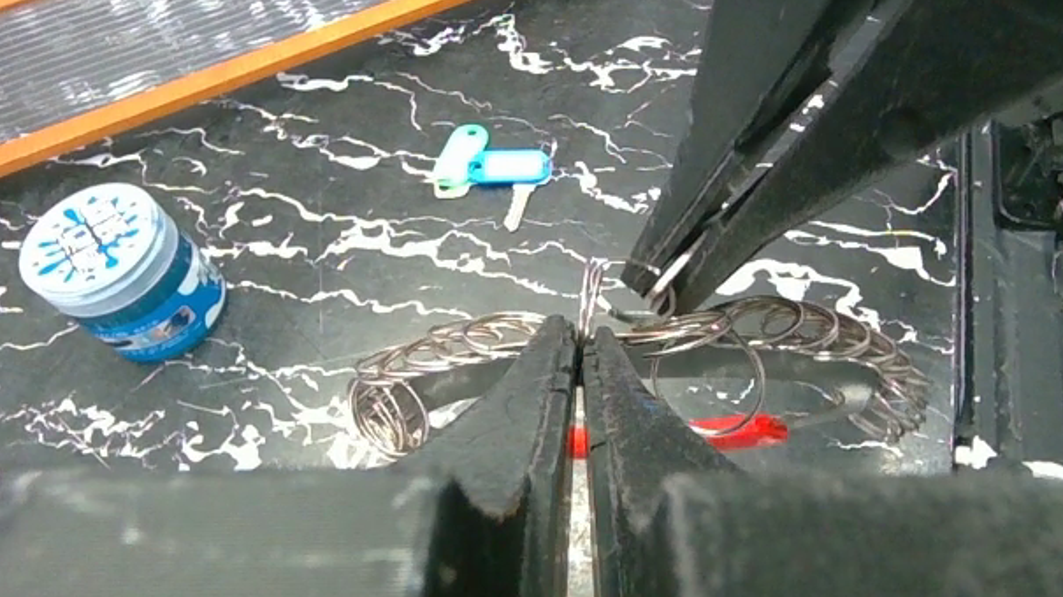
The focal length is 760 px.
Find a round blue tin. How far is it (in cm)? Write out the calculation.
Position in the image: (115, 266)
Edge pixels: (54, 207), (193, 346)
Apparent size = √((193 - 54)² + (346 - 207)²) = 197 px
Real size ≈ 9.1 cm
Distance from the camera = focal length · real size / apparent size = 760 · 9.1 / 197 = 35.1 cm
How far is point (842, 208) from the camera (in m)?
0.41
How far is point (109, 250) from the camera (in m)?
0.34
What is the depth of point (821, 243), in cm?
39.9
